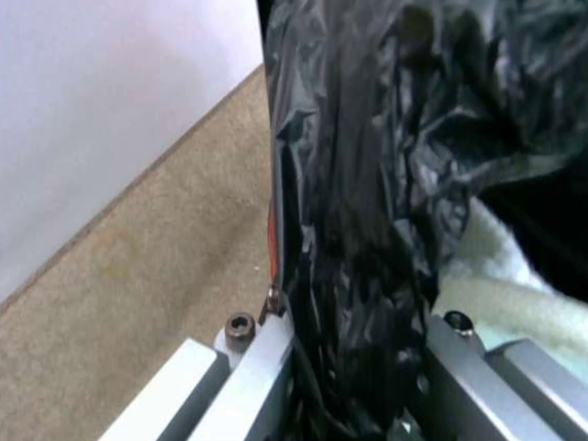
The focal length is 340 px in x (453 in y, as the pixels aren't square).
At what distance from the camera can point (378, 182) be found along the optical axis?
0.069 m

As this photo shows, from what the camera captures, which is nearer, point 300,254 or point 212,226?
point 300,254

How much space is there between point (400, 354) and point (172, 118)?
364mm

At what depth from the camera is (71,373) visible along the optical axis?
30.4 centimetres

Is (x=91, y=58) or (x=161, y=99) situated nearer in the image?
(x=91, y=58)

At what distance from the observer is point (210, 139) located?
1.447ft

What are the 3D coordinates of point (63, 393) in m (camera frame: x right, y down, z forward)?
(-0.208, 0.116, 0.296)

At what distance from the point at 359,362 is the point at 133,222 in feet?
1.161

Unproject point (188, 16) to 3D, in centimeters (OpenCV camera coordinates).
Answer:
(-10.6, -15.3, 33.2)

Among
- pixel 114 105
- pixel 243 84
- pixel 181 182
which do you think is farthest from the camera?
pixel 243 84

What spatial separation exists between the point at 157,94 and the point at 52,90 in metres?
0.106

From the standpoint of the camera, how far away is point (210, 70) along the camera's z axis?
40.1cm

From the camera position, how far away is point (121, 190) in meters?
0.364

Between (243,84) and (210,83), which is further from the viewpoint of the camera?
(243,84)

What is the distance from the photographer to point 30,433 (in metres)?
0.280

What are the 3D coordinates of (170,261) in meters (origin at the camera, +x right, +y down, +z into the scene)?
(-0.136, 0.034, 0.365)

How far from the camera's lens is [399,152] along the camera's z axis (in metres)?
0.069

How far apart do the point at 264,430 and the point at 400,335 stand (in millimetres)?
33

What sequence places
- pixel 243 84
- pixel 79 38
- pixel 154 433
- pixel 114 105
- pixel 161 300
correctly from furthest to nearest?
1. pixel 243 84
2. pixel 161 300
3. pixel 114 105
4. pixel 79 38
5. pixel 154 433

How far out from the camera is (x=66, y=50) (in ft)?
0.798

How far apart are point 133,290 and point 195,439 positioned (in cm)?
31.9

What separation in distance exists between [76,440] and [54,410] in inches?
1.15

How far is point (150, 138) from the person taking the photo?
36.4 centimetres
